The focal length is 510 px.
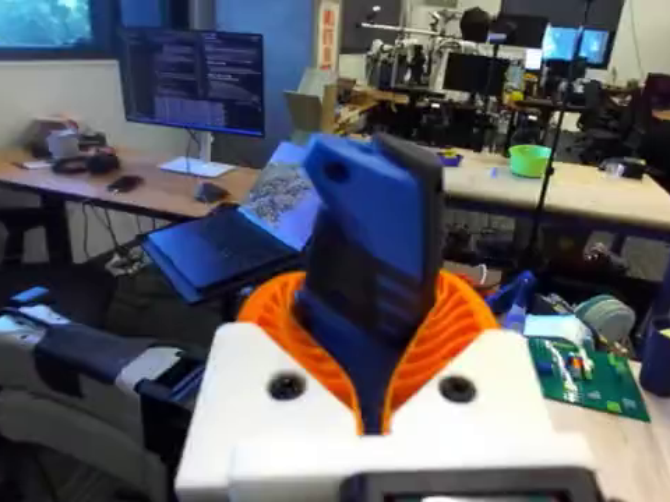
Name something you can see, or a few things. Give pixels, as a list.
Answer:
- screwdriver (371, 265)

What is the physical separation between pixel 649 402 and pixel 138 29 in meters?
1.950

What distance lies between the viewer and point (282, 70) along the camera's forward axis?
2707mm

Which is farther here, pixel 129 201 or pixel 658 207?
pixel 658 207

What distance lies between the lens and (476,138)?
376.0 centimetres

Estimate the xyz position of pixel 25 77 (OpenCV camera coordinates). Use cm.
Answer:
(-131.5, -74.3, 222.1)

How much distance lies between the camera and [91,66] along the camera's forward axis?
2533 millimetres

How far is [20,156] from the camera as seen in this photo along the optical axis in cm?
210.6

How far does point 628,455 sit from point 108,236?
115.06 inches

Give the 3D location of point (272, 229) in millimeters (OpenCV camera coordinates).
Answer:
(-145, -51, 1204)

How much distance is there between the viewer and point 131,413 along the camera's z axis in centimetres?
41.3

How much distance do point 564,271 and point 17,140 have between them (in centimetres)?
244.6

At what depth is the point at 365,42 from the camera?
545.2 cm

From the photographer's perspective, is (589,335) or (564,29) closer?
(589,335)

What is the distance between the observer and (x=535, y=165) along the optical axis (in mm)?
2413

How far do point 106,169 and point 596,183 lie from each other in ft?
7.240

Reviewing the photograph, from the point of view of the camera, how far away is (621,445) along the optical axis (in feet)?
2.417
